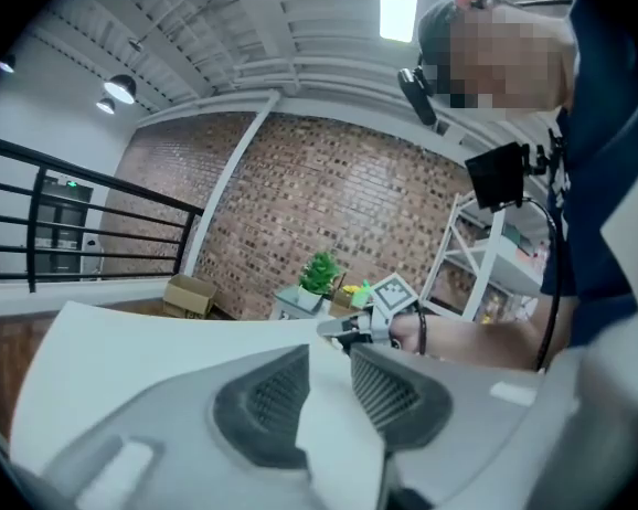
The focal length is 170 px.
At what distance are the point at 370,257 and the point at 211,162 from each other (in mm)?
2093

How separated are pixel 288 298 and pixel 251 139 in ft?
5.403

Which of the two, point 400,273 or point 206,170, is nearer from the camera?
point 400,273

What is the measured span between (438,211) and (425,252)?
0.379m

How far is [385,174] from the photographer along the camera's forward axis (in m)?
1.318

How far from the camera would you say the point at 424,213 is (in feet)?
4.062

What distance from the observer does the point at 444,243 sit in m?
1.128

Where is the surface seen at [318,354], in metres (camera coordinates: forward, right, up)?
(0.457, -0.003, -0.302)

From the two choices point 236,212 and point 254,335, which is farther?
point 236,212

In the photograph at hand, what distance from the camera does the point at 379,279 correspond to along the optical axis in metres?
1.277

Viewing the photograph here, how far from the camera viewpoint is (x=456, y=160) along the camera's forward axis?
119.2cm

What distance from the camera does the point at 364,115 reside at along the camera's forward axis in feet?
4.502

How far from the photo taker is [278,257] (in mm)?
1443

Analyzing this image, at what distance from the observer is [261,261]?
57.99 inches

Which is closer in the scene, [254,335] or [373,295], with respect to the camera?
[373,295]

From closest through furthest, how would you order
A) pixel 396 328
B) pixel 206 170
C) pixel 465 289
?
pixel 396 328
pixel 465 289
pixel 206 170

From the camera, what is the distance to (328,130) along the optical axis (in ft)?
4.723

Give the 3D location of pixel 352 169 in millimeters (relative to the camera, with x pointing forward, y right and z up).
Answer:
(1373, 292, 756)

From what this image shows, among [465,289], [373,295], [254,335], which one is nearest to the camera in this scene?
[373,295]

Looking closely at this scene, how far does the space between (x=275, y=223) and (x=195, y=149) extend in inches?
69.59

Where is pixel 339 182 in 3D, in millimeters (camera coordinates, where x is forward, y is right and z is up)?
(1387, 175, 629)

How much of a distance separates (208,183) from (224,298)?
132.3cm

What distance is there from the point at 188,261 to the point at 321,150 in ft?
5.554
